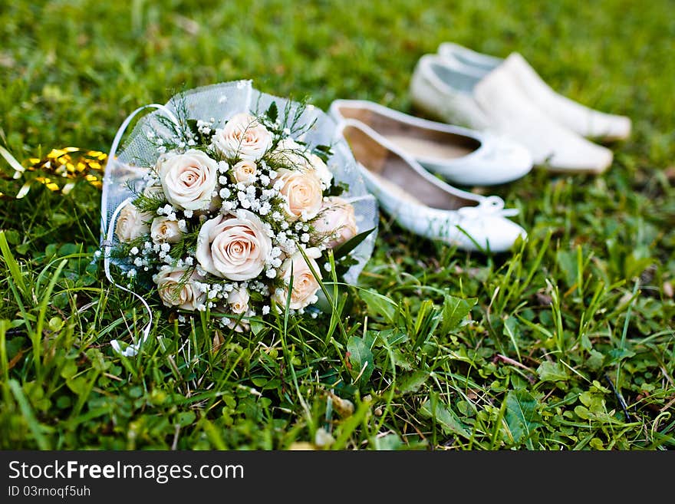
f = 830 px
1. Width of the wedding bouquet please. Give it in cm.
I'd put it at 21.5 centimeters.
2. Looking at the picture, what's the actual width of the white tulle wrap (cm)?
23.4 centimeters
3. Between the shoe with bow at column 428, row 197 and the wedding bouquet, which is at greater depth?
The shoe with bow is deeper.
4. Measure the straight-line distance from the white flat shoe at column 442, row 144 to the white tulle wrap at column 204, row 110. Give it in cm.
Roughly 36.0 centimeters.
